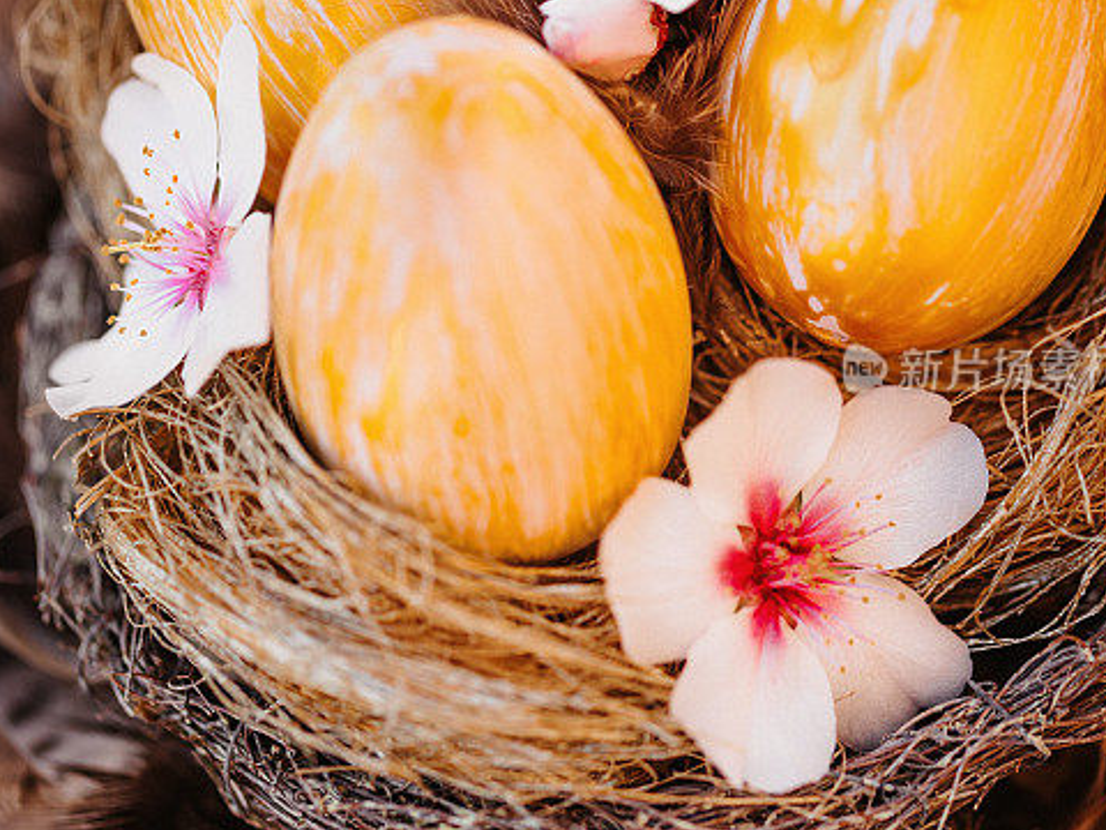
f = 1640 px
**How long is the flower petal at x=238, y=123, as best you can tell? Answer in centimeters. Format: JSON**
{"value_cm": 1.8}

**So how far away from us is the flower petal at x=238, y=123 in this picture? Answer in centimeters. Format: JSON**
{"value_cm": 15.2}

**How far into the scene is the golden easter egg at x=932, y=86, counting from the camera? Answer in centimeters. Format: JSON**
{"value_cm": 14.9}

